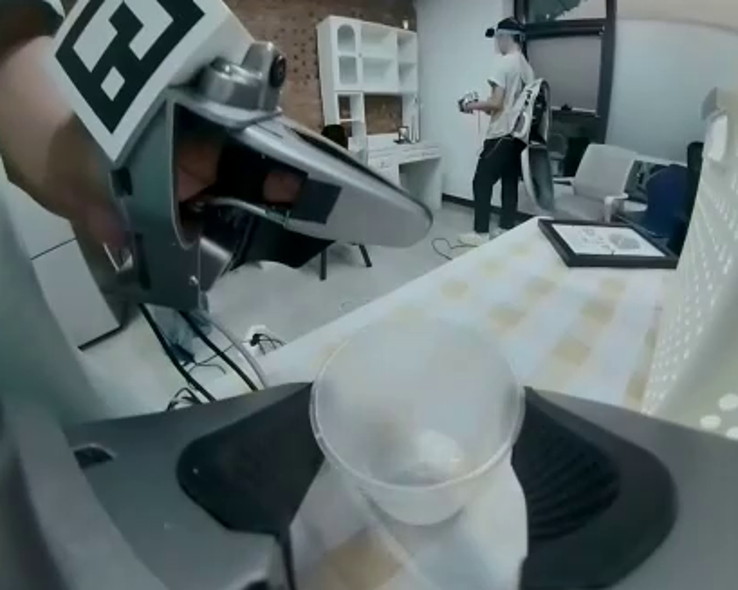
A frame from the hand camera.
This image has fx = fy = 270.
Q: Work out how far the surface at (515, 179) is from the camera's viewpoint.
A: 1.74 metres
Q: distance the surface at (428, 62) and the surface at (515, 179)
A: 1.88 metres
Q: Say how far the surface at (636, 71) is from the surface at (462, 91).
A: 1.67 metres
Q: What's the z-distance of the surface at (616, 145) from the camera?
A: 1.54 metres
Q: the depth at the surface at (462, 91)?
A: 2.21 metres
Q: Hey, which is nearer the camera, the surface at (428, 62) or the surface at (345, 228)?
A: the surface at (345, 228)
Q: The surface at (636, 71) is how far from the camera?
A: 1.08 metres
